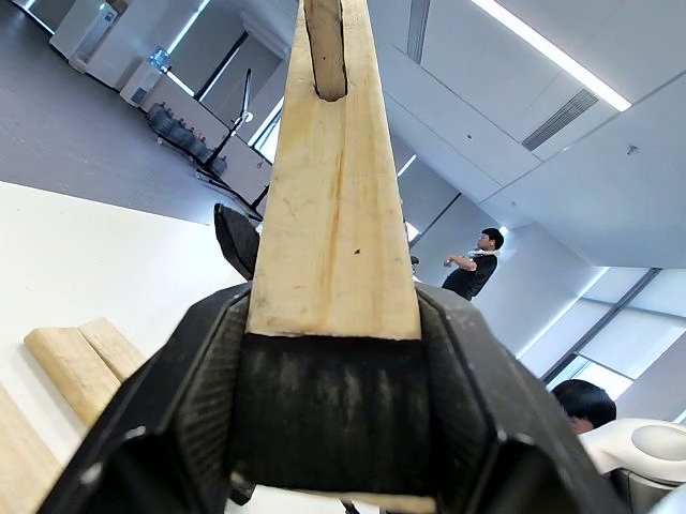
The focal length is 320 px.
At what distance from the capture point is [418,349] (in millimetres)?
70

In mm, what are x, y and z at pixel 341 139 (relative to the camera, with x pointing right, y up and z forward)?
(0, 43, 103)

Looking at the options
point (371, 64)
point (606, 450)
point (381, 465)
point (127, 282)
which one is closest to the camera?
point (381, 465)

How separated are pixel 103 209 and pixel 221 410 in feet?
2.221

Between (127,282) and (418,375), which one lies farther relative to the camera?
(127,282)

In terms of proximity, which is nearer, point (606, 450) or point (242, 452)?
point (242, 452)

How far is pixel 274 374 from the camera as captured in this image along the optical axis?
2.70 inches

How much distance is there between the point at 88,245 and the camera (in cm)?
47.1

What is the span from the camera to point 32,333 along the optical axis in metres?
0.286

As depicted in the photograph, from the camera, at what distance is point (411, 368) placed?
68 mm

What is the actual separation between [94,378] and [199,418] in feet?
1.023

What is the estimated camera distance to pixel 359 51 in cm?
12.3

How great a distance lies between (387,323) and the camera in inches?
2.86

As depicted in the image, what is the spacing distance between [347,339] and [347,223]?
0.032 meters

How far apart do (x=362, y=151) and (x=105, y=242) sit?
0.557 meters

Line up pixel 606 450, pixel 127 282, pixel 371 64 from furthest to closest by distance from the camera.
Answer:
pixel 127 282 → pixel 606 450 → pixel 371 64

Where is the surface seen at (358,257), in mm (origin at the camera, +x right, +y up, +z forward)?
(4, 4, 81)

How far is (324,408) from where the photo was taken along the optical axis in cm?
6.5

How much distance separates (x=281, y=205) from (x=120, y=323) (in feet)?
1.319

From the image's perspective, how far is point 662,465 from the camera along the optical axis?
0.223 m

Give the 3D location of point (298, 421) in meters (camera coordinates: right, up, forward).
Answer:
(-0.009, -0.030, 0.065)

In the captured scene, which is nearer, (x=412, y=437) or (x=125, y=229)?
(x=412, y=437)
